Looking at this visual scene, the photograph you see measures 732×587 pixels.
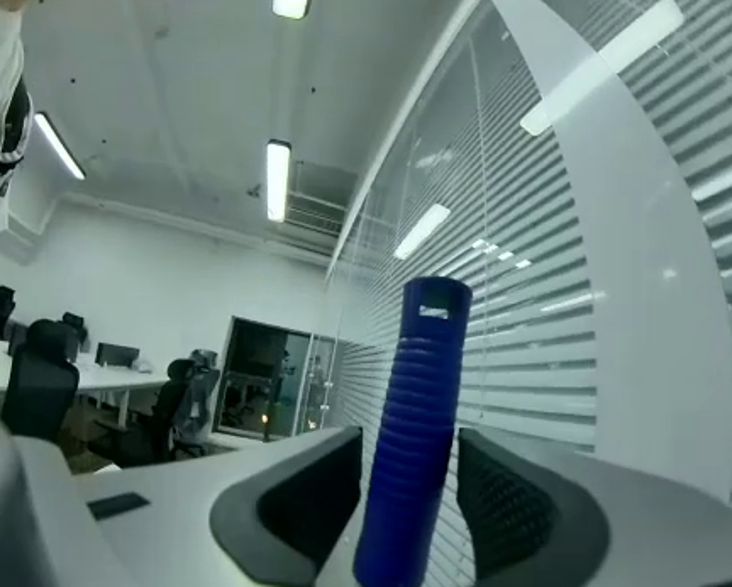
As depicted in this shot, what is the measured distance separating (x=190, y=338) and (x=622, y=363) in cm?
476.1

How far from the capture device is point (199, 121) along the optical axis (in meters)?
2.801

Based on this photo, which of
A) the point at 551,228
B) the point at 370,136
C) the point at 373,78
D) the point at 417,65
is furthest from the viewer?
the point at 370,136

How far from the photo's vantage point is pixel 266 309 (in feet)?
13.723

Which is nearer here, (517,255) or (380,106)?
(517,255)

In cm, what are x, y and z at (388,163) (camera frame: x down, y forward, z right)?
(-77.8, 144.5, 12.2)

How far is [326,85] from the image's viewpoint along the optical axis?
7.866ft

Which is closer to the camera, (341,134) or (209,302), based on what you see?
(341,134)

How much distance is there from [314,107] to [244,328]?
3.447m

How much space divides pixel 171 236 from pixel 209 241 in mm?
706

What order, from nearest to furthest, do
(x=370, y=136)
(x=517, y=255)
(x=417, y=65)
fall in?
1. (x=517, y=255)
2. (x=417, y=65)
3. (x=370, y=136)

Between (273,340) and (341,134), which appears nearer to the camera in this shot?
(341,134)

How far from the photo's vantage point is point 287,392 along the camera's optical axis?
4202 millimetres

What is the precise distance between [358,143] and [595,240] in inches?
136.44

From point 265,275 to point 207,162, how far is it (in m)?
2.004

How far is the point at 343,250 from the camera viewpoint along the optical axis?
103.01 inches

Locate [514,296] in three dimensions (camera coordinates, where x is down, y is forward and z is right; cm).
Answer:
(0.2, 25.6, 16.4)

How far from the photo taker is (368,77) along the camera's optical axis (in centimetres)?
224.8

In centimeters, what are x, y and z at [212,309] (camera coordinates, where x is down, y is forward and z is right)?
(24.4, 395.3, -250.7)

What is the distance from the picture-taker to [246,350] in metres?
4.166

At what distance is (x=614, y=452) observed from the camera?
0.326 feet

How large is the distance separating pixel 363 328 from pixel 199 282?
4.107 meters

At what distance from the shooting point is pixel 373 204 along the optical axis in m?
1.527
